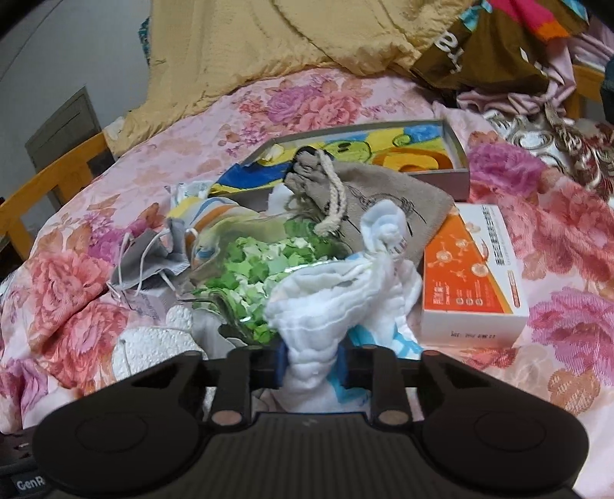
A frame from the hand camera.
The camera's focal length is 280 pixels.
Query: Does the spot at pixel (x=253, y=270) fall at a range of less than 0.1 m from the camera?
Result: Nope.
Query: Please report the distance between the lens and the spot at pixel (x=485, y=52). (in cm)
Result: About 33.5 cm from the camera.
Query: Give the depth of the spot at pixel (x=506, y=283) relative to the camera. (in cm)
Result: About 16.4 cm from the camera.
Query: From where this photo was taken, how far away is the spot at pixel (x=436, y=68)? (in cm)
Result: I'd estimate 46.1 cm.
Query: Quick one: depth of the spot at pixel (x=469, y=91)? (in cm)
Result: About 41.4 cm from the camera.
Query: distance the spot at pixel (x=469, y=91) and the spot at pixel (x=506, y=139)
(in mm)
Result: 153 mm
